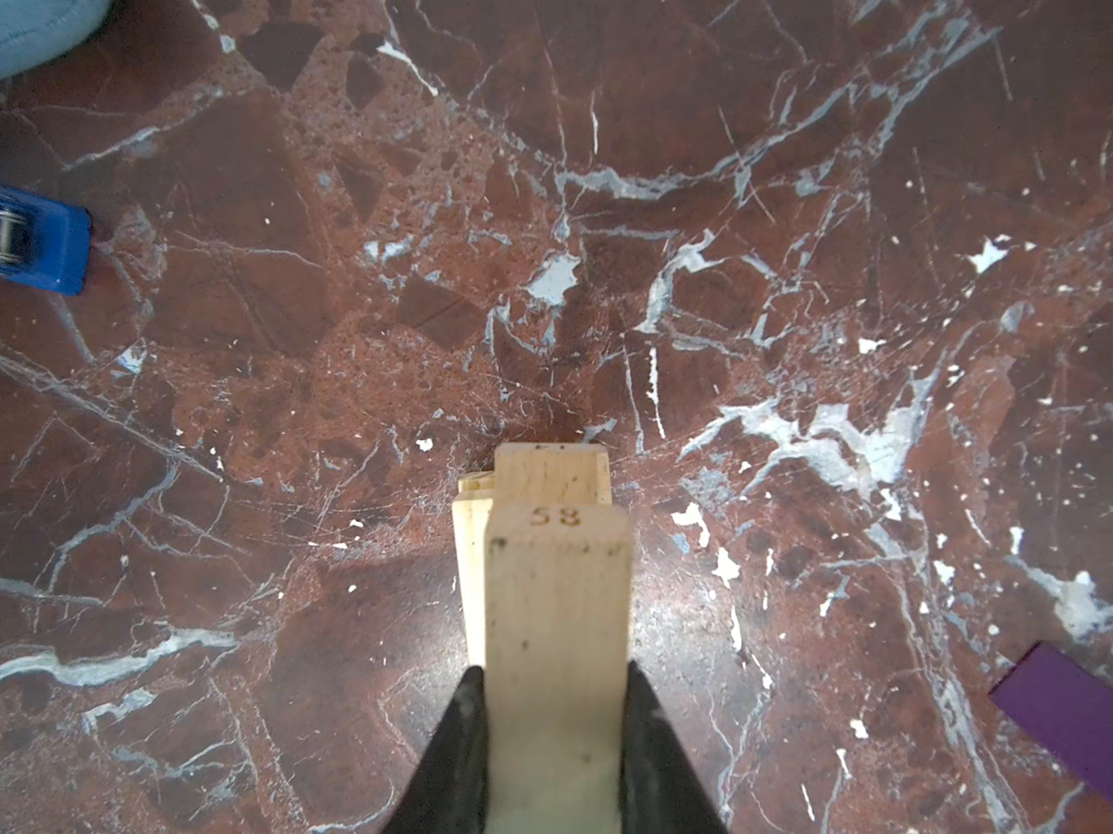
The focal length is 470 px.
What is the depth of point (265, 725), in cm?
20.2
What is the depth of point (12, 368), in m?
0.194
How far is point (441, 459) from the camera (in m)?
0.188
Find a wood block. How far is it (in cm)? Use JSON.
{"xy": [558, 548], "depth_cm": 7.6}
